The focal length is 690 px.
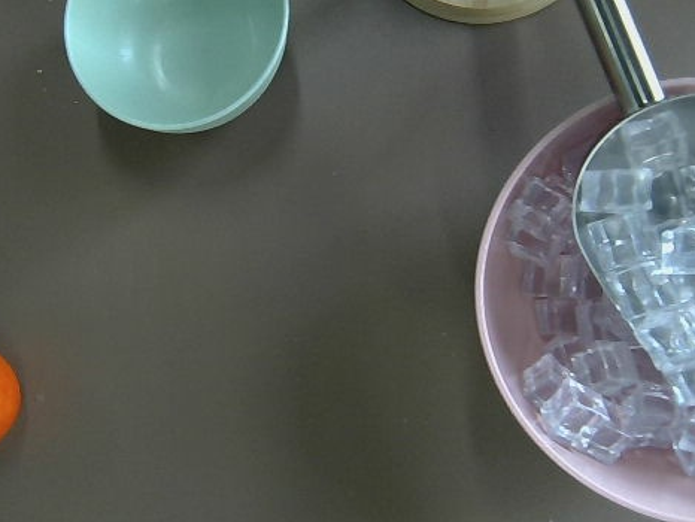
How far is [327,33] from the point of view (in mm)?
440

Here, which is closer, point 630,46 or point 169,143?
point 630,46

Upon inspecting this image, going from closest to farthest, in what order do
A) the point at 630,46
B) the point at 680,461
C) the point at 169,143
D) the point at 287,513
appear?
the point at 630,46, the point at 680,461, the point at 287,513, the point at 169,143

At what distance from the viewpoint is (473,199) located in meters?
0.42

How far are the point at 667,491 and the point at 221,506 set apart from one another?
24.5 cm

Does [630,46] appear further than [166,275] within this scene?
No

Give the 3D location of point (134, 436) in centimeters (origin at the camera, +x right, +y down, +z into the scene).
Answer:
(-13.4, 11.0, 42.6)

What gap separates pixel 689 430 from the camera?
0.33 meters

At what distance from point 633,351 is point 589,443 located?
5.0cm

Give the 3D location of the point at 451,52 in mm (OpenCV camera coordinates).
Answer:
(64, -129, 432)

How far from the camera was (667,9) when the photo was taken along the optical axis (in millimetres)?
423

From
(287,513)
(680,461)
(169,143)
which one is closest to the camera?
(680,461)

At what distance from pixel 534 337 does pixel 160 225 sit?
23.8 centimetres

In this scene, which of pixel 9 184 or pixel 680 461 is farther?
pixel 9 184

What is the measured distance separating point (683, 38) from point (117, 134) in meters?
0.35

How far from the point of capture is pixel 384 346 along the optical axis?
0.42 metres

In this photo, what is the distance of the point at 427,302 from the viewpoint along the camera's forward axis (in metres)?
0.42

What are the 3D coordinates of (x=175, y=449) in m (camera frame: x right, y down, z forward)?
(-0.107, 0.117, 0.423)

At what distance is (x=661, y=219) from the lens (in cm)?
32.5

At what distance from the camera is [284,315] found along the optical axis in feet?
1.39

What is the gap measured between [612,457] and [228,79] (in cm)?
30.5

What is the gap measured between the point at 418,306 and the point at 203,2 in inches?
9.27

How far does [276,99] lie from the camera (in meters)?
0.44
